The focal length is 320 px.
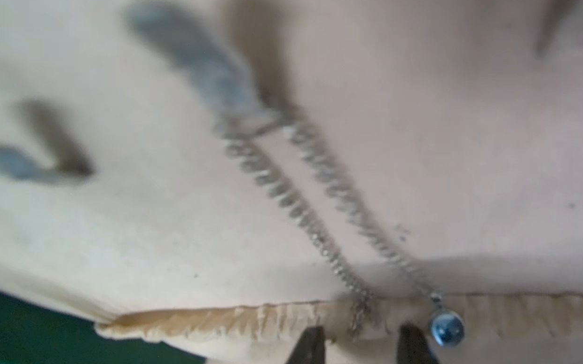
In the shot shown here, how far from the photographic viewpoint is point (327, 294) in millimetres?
96

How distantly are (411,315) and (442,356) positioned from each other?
1.8 cm

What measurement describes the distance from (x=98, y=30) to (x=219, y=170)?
28 millimetres

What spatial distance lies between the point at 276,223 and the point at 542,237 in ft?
0.198

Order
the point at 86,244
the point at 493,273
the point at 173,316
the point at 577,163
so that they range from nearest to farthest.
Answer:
the point at 577,163
the point at 493,273
the point at 86,244
the point at 173,316

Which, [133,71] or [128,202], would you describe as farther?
[128,202]

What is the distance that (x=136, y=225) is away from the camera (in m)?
0.085

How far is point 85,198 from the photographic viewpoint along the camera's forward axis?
79 millimetres

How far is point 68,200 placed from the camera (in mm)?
80

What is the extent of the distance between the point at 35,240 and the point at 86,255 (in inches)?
0.43

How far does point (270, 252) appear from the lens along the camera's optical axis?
0.282 feet

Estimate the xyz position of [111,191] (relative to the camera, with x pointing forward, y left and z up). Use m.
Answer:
(0.076, 0.036, -0.002)

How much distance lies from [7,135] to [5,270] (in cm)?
6.7

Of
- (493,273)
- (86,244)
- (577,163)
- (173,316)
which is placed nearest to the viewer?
(577,163)

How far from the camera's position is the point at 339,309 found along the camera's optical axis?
0.316ft

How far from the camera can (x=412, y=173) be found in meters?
0.058

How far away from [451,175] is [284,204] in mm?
36

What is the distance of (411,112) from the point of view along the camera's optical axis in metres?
0.048

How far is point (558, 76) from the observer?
0.127ft

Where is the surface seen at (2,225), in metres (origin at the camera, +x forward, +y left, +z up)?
(0.090, 0.065, -0.009)

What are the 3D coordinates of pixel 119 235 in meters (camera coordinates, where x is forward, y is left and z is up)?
(0.090, 0.041, -0.012)

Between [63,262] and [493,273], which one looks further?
[63,262]

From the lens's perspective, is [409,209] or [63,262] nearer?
[409,209]
